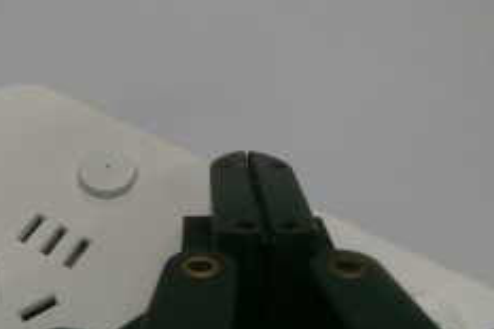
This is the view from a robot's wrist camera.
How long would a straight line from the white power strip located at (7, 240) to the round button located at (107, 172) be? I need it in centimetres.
Roughly 2.8 centimetres.
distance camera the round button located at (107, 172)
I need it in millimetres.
Roughly 115 millimetres.
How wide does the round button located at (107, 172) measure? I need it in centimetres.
Roughly 1.4 centimetres.
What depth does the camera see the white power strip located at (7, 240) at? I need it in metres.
Roughly 0.104 metres.
